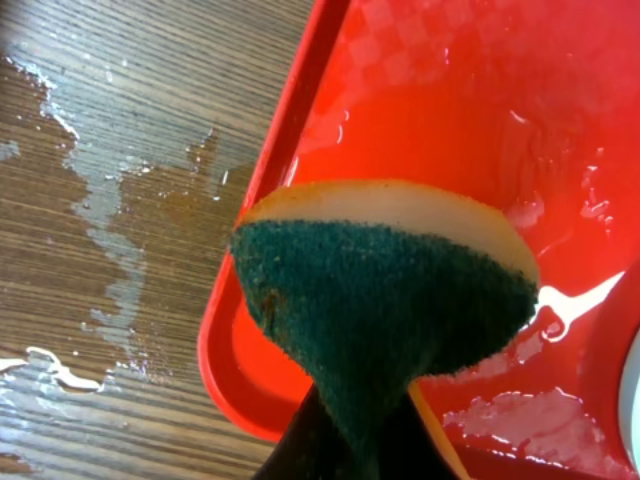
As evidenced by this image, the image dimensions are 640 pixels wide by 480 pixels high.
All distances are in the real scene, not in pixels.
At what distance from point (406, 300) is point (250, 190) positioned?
4.97 inches

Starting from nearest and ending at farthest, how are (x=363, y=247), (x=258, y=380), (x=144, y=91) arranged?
(x=363, y=247), (x=144, y=91), (x=258, y=380)

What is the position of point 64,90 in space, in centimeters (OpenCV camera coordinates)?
(-10.6, -6.3, 19.0)

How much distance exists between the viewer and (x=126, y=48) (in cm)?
19.0

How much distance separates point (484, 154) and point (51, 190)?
0.20 m

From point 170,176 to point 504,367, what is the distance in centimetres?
19.7

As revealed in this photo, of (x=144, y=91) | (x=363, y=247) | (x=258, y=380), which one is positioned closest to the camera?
(x=363, y=247)

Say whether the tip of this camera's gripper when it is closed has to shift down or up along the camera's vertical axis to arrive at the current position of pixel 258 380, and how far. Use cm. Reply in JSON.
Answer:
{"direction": "down", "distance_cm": 3.5}

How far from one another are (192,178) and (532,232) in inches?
6.75

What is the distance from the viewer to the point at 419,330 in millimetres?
73

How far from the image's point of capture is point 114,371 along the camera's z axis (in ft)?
0.69

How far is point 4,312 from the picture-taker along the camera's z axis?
0.662ft

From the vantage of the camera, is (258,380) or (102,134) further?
(258,380)

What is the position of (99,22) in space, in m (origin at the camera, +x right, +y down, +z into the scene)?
(-0.091, -0.090, 0.188)

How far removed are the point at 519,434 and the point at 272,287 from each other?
0.743 ft

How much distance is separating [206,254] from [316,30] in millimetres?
110

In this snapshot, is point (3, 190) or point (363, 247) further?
point (3, 190)

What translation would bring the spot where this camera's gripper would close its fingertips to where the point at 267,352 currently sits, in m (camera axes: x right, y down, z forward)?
(-0.033, 0.021, 0.118)

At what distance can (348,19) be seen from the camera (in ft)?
0.64

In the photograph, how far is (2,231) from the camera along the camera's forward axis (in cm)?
19.6

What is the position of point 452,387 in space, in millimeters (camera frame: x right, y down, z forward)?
(72, 80, 228)

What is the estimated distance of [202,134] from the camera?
0.649 feet

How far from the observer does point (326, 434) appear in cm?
7.0

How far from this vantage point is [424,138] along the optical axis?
0.675 ft

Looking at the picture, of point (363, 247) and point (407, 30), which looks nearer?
point (363, 247)

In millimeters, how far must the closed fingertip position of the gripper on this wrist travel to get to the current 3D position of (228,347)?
126

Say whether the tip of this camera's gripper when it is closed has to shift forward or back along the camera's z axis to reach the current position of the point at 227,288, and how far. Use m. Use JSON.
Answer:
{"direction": "forward", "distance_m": 0.100}
